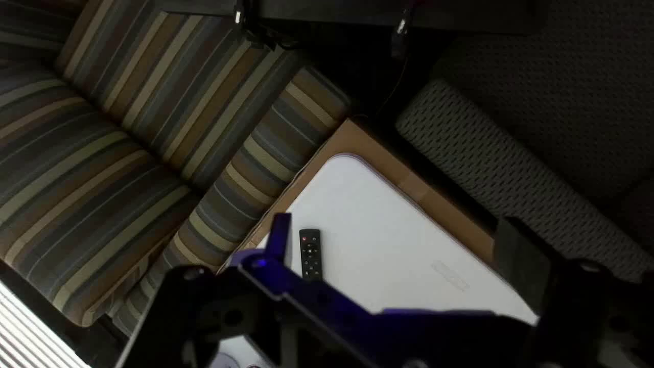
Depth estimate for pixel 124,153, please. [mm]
about 904 mm
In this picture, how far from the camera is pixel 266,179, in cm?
about 75.0 cm
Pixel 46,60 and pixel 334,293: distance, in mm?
about 1230 mm
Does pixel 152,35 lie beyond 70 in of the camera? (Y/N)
N
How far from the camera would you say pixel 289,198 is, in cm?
about 72.3 cm
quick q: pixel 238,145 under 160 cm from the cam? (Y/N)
Y
